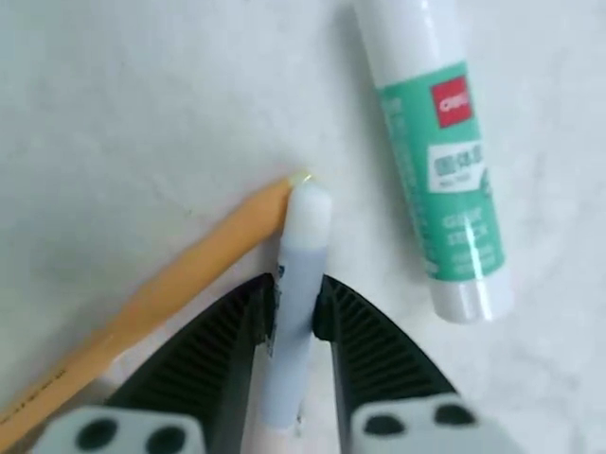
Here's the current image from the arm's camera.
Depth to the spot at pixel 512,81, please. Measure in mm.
Roughly 129 mm from the viewpoint.
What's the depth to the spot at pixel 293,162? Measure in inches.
5.2 in or so.
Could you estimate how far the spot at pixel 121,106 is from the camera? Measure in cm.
12.2 cm, roughly.
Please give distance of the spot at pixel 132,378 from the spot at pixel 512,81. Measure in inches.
5.1 in or so.
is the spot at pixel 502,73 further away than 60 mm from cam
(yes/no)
yes
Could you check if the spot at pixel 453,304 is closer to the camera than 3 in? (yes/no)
no
